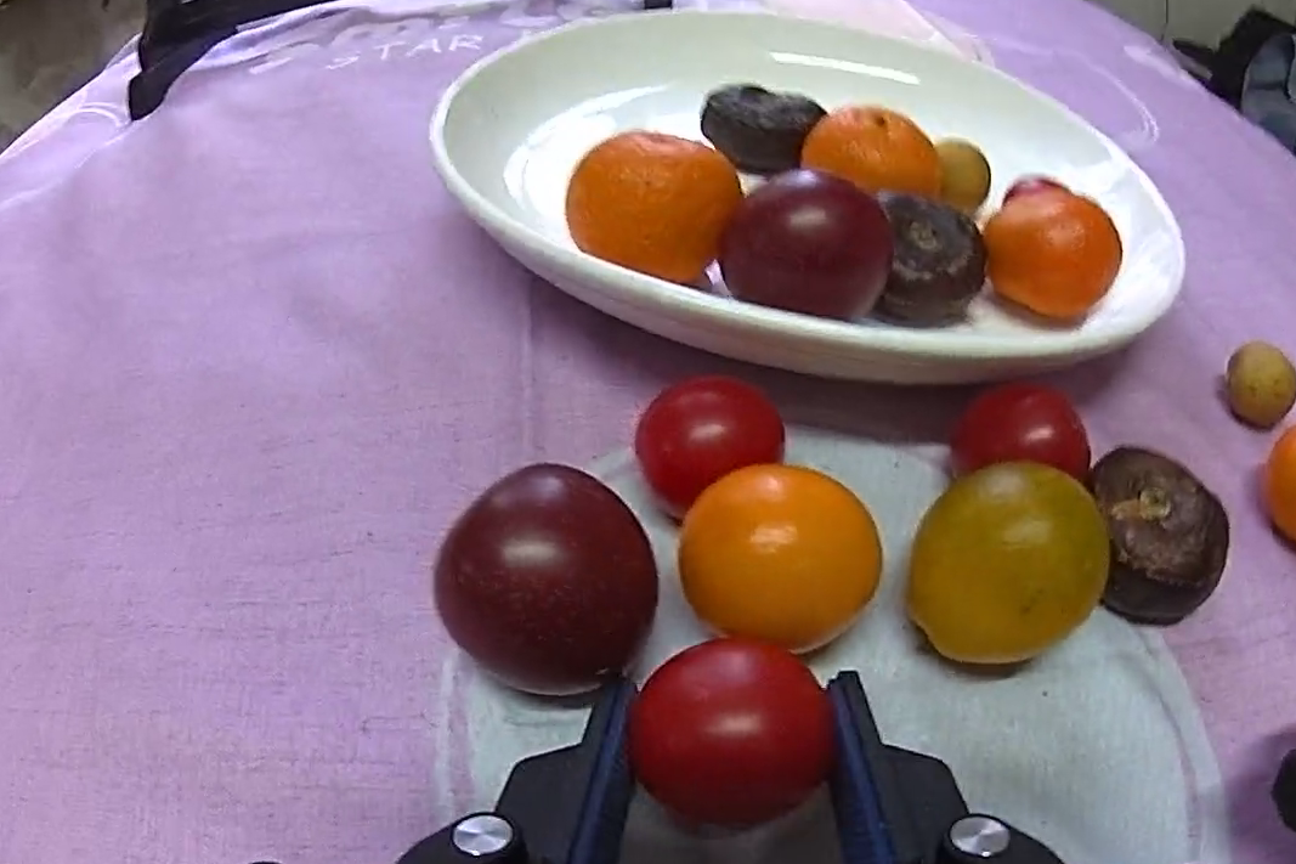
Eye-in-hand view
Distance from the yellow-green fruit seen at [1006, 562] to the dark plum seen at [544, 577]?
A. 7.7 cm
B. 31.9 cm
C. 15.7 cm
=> A
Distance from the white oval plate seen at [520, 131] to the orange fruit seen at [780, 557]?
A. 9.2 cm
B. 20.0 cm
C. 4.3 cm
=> B
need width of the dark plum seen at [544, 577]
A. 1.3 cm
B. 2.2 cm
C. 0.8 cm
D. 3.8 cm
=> D
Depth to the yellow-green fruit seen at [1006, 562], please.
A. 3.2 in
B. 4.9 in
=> B
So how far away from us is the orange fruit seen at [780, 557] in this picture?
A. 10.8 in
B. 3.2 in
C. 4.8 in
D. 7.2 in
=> C
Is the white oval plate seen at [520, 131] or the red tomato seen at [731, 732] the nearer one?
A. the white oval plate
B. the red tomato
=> B
